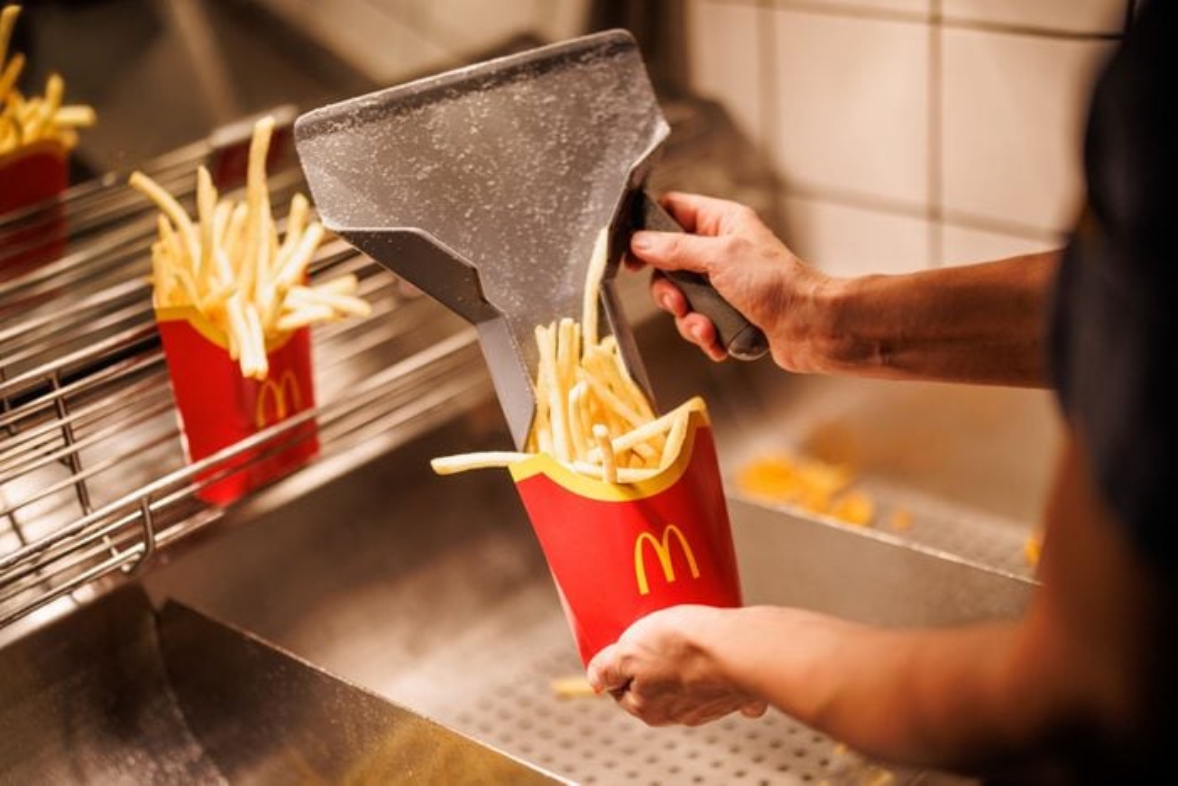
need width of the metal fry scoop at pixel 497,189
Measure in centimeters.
Around 21.1cm across.
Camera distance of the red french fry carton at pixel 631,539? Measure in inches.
Looks like 43.4in.
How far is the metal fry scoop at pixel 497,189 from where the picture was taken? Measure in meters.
Looks like 1.187m.
